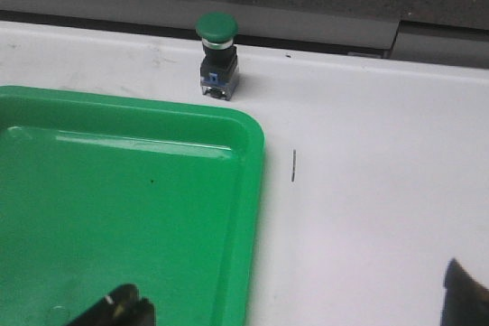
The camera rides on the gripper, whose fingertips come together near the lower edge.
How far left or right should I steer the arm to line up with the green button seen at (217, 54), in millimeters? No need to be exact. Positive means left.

69

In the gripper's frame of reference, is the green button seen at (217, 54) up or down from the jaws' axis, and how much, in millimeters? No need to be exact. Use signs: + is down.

-45

